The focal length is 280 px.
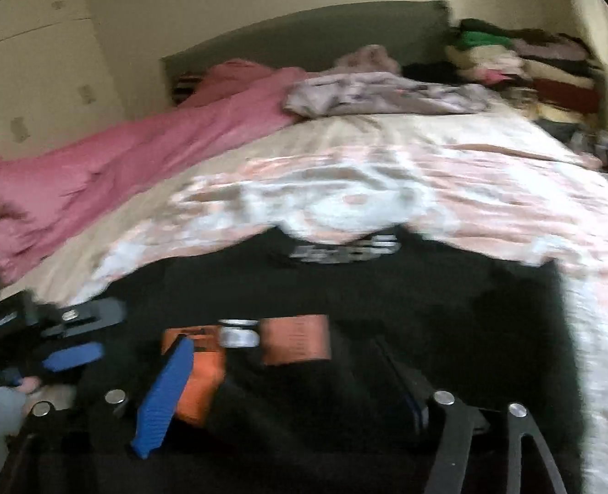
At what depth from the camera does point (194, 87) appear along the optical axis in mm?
1618

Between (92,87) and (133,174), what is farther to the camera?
(92,87)

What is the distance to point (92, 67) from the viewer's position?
1.657 metres

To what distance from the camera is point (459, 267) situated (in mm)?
217

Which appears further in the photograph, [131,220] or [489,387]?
[131,220]

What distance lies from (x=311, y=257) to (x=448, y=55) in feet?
6.197

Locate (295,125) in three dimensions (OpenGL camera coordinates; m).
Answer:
(-0.021, 0.386, -0.838)

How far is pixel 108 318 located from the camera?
0.460 ft

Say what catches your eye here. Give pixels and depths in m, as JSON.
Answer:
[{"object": "headboard", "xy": [304, 35], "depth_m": 1.461}, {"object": "crumpled lilac garment", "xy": [373, 90], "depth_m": 0.805}, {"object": "pink blanket", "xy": [107, 159], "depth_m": 0.702}]

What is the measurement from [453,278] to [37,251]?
0.936m

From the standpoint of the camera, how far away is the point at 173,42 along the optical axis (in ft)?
5.523

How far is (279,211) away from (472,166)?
0.332m

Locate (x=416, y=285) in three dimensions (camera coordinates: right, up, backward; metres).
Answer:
(0.092, -0.030, -0.214)

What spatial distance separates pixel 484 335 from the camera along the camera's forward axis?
15.9 cm

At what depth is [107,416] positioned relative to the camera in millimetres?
54

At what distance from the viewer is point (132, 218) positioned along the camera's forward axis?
53.4 centimetres

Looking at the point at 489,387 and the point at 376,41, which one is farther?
the point at 376,41

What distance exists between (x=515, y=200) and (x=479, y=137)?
0.321 metres
